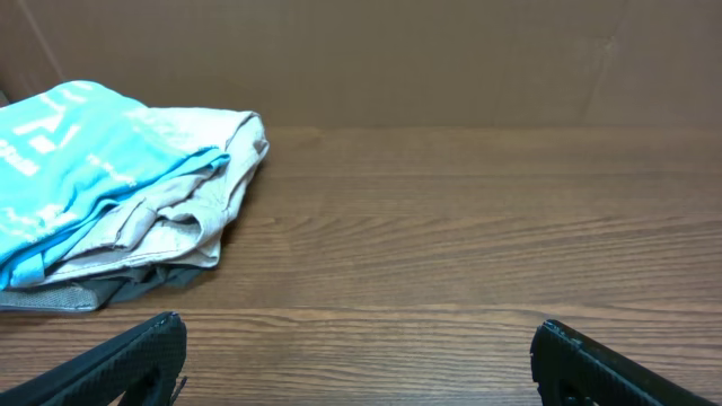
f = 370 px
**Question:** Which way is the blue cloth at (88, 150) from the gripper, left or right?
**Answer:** Left.

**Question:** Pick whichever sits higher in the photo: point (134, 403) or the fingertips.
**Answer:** The fingertips.

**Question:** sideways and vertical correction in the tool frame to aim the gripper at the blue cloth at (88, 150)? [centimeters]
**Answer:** 24.7 centimeters left / 2.8 centimeters down.

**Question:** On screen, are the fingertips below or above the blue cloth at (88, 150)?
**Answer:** Below.

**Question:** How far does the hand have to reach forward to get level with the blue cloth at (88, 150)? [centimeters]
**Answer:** 24.4 centimeters.

